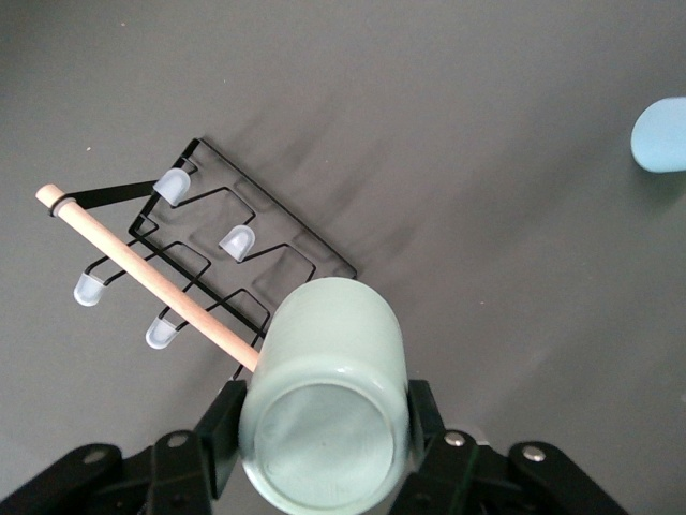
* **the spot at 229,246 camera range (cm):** 30
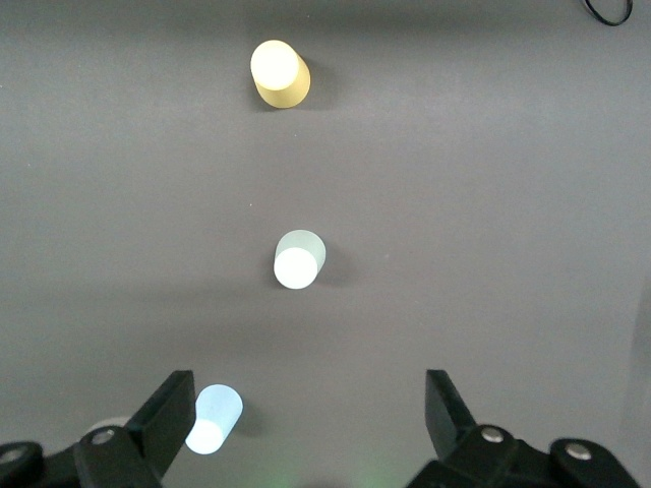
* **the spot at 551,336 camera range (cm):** 61
